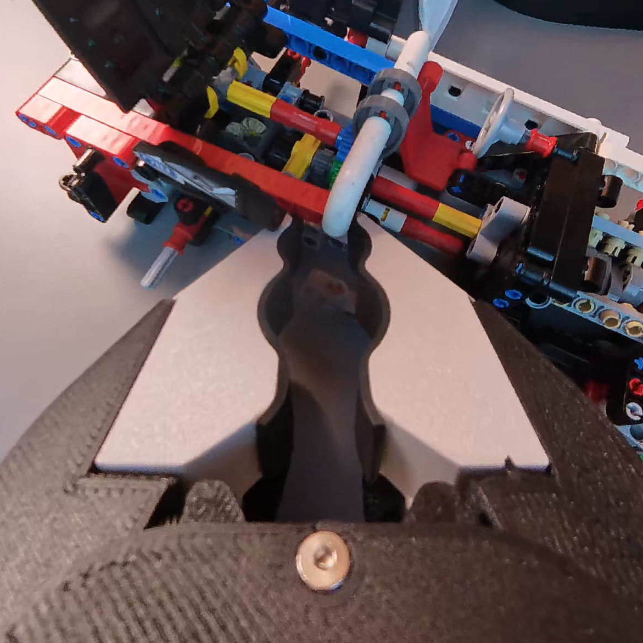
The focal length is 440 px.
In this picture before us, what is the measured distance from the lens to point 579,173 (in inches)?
4.90

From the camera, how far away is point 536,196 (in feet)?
0.415

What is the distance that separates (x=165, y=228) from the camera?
167 millimetres

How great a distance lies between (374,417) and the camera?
0.243ft

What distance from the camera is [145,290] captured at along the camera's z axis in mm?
161

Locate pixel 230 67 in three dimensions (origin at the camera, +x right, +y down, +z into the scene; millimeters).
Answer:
(-30, -85, 135)

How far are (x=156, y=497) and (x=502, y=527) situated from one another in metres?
0.046

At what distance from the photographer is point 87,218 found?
0.544 ft

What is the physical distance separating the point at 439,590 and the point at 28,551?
1.94 inches

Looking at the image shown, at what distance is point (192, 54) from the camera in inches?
4.87

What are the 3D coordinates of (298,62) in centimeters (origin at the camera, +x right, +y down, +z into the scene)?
(-0.9, -10.0, 15.6)

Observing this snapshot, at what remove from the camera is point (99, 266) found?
0.161 m

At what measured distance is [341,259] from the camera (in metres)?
0.166

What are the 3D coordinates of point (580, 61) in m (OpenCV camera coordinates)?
(0.139, -0.142, 0.218)
